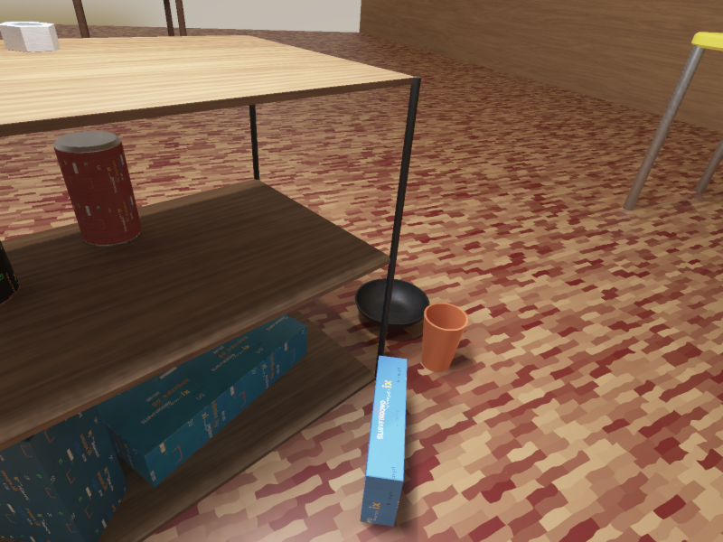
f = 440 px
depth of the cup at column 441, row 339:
64.9 centimeters
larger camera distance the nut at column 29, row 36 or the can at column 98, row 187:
the can
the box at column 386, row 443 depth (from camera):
47.8 centimeters
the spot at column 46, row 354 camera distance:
38.2 centimeters
